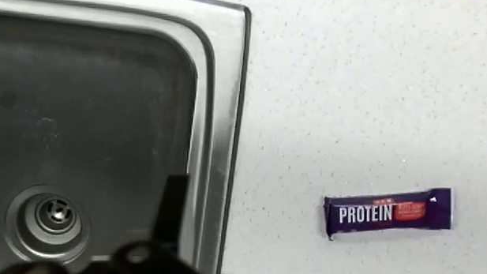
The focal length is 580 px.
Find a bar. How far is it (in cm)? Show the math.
Location: (389, 213)
Opposite edges: (324, 218), (452, 208)
Size in the image = sqrt((452 - 324)^2 + (218 - 208)^2) = 128 px
True size: about 14.1 cm
Distance from the camera = focal length * true size / size in the image = 580 * 14.1 / 128 = 63.9 cm
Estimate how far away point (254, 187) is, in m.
0.626
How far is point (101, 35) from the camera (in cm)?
70.0
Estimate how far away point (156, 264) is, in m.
0.109
